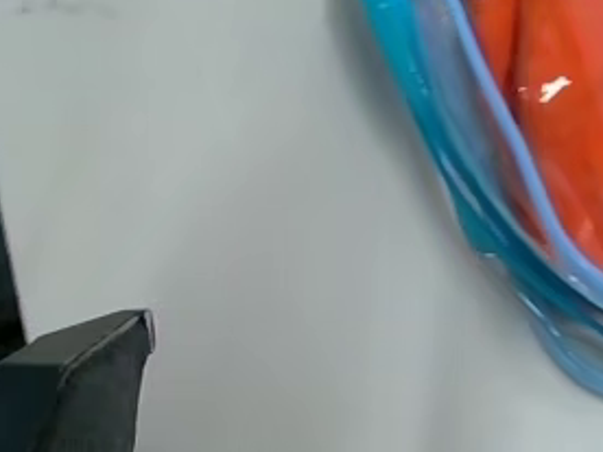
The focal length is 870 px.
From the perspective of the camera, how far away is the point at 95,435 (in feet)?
0.261

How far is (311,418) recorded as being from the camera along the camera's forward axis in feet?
0.675

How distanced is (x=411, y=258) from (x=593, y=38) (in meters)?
0.071

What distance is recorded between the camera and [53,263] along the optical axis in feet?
0.792

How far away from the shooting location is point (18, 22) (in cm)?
29.7

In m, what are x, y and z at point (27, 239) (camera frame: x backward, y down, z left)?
(-0.249, 0.004, 0.078)

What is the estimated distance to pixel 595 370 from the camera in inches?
7.68

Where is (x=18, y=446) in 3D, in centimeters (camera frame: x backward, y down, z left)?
(-6.6, 1.7, 2.2)

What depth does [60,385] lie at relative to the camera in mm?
73

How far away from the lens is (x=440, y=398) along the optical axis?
0.204m

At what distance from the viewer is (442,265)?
0.223 meters

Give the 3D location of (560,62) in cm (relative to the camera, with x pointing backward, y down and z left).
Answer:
(-21.0, -4.0, -6.3)

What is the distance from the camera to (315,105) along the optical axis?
0.850 feet
